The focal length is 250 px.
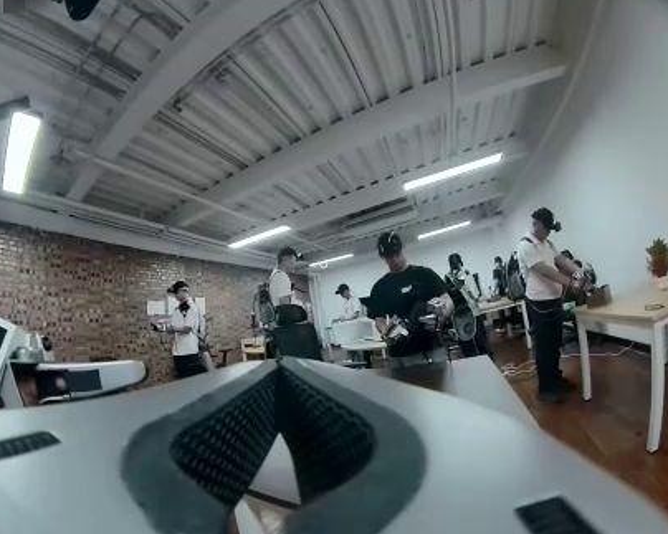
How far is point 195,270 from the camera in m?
4.15

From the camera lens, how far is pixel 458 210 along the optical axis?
17.022 feet

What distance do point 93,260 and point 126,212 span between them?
0.94 metres

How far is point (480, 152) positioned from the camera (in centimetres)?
336.1

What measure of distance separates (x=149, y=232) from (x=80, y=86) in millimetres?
2457

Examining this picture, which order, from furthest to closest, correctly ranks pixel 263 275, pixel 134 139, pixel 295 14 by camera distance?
pixel 263 275 > pixel 134 139 > pixel 295 14

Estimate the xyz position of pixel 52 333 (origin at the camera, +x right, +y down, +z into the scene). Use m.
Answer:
(-3.223, 0.925, 1.771)

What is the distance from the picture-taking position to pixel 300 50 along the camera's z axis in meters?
1.49

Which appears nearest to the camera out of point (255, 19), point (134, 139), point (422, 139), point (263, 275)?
point (255, 19)

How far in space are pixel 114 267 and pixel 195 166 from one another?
1.95m

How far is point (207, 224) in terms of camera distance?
415.9cm

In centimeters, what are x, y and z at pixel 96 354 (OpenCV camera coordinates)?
(-296.3, 125.9, 226.8)

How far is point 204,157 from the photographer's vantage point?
2.43 metres

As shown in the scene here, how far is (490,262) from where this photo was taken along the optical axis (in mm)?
5050

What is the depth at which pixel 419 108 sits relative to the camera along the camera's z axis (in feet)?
6.77

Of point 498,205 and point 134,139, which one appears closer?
point 134,139

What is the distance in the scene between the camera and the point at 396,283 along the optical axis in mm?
1702

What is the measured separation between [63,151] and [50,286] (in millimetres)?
1849

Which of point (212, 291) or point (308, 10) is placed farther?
point (212, 291)

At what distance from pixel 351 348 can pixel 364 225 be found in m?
2.83

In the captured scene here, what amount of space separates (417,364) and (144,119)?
252.0 centimetres

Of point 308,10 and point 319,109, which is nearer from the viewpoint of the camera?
point 308,10

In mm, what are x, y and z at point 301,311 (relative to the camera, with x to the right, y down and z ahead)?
(-271, 391, 2158)
